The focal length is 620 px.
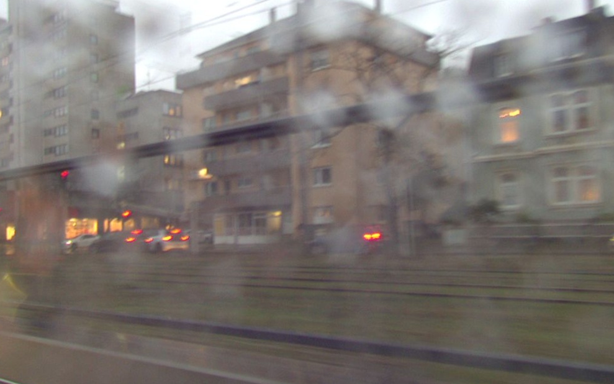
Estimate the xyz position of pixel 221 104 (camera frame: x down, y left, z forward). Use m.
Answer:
(-6.98, 7.03, 50.81)

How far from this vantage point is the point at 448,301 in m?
7.80

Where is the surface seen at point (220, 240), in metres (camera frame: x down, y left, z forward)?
(4.11, 7.58, 53.37)

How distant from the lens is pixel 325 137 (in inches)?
1508

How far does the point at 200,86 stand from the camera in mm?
54910

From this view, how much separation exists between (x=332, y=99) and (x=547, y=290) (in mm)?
35862

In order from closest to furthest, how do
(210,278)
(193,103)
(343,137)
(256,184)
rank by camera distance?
(210,278), (343,137), (256,184), (193,103)

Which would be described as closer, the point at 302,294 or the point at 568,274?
the point at 302,294

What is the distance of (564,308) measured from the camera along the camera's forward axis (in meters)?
6.73

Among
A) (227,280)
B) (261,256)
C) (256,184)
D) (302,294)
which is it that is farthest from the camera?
(256,184)

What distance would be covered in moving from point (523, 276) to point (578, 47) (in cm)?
980

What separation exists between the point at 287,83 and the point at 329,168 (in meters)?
7.31

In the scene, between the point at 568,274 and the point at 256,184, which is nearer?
the point at 568,274

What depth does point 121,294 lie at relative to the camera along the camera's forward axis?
9.98m

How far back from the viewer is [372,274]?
12478 mm

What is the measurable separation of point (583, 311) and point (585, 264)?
840 centimetres

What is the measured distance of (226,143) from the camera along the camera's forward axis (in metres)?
52.6

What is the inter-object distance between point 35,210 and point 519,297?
223 ft

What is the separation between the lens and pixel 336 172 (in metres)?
43.7

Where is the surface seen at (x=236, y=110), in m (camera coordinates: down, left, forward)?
(-6.63, 5.91, 51.85)

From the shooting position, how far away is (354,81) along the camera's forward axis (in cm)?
4331

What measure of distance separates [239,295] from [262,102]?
4223 cm

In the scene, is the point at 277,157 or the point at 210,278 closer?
the point at 210,278
